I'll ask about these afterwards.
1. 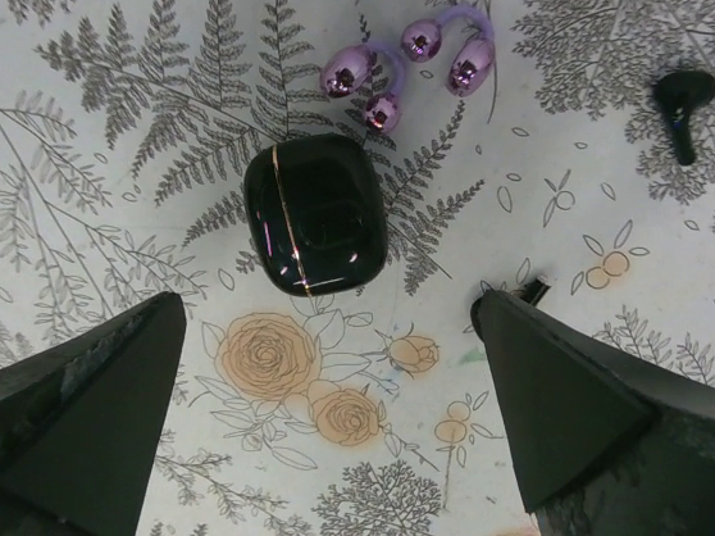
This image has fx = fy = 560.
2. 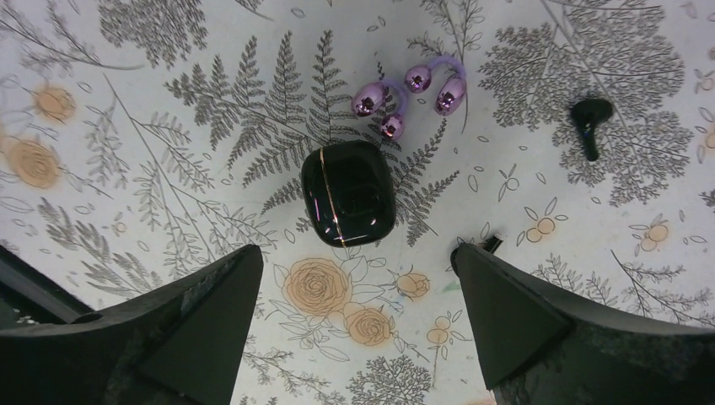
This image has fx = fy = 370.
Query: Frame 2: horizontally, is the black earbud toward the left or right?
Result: Right
